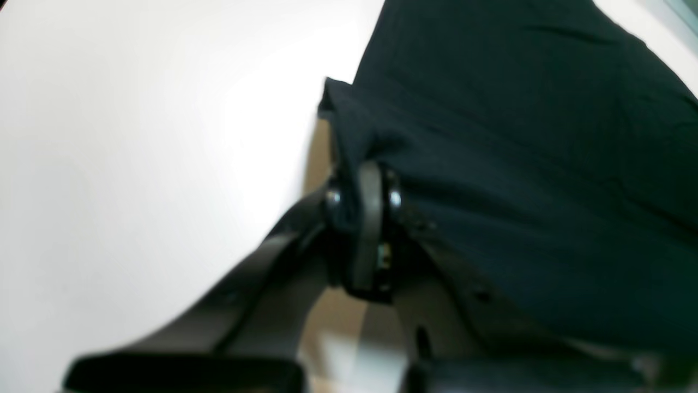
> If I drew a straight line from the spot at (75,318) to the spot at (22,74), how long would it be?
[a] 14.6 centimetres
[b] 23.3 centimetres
[a] 14.6 centimetres
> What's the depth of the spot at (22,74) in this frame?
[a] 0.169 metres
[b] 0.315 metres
[a] 0.169 metres
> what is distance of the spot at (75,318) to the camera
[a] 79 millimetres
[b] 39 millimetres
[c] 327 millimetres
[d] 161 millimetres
[d] 161 millimetres
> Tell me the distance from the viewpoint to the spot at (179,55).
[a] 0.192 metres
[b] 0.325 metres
[a] 0.192 metres
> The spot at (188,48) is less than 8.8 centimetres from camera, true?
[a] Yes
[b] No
[b] No
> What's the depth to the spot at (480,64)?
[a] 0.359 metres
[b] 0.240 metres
[b] 0.240 metres
